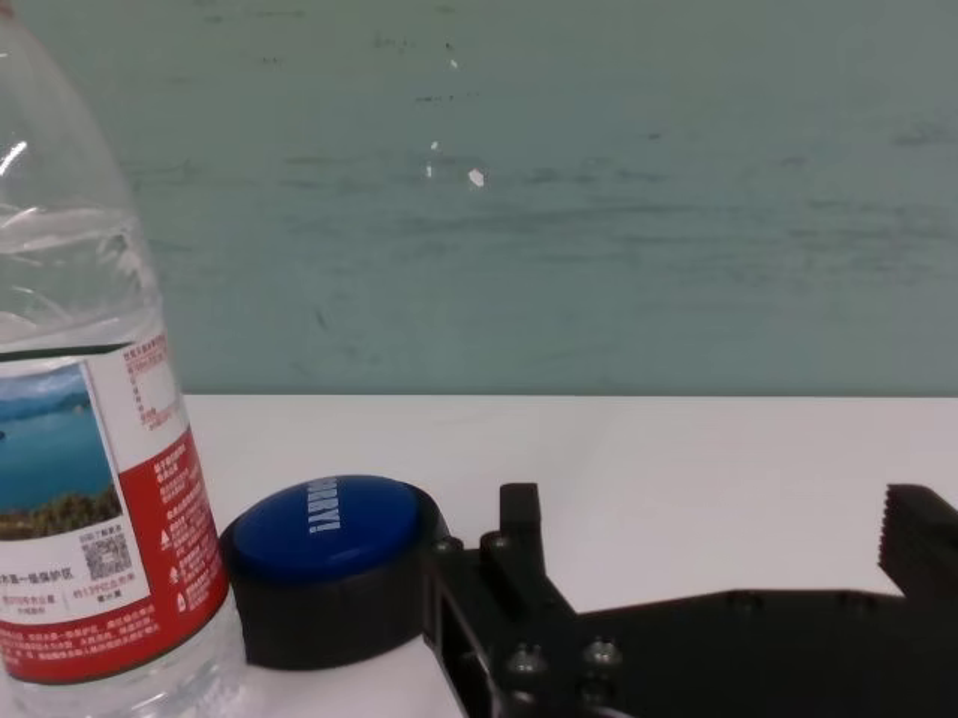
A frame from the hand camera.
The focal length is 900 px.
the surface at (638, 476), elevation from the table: 0 mm
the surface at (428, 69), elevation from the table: 179 mm
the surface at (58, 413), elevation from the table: 111 mm
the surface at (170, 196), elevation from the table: 123 mm
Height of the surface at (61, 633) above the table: 54 mm
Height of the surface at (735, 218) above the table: 94 mm
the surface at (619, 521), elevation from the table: 0 mm
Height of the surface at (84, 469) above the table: 96 mm
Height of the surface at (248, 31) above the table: 207 mm
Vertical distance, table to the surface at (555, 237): 89 mm
